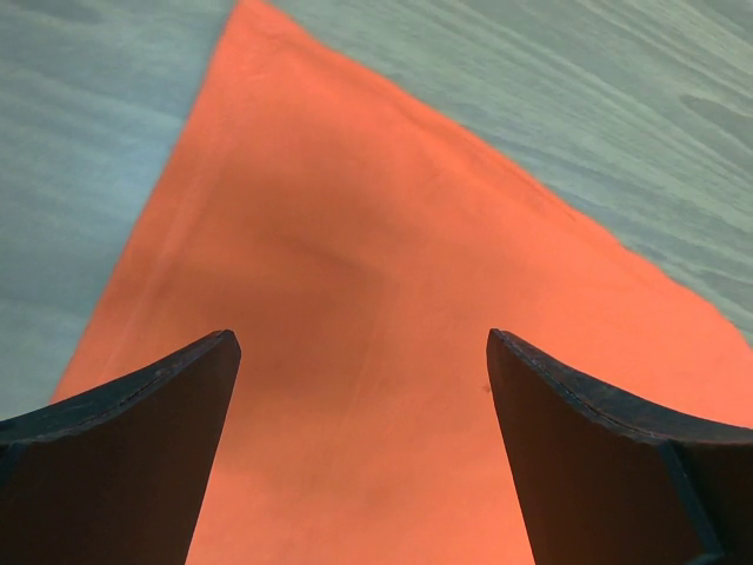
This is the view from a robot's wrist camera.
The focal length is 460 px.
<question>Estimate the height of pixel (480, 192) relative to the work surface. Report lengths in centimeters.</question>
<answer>Approximately 0 centimetres.</answer>
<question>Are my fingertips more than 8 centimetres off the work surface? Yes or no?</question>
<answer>No.</answer>
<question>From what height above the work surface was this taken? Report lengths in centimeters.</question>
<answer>Approximately 19 centimetres.</answer>
